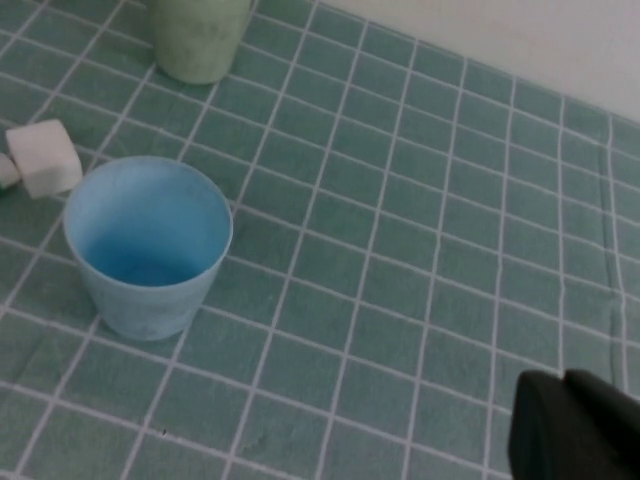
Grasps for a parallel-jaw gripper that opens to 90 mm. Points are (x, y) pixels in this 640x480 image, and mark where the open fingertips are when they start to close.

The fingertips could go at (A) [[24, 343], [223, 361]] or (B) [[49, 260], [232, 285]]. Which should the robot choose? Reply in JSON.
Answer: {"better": "B", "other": "misses"}

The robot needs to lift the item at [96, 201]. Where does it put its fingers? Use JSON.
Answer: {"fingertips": [[56, 243], [235, 256]]}

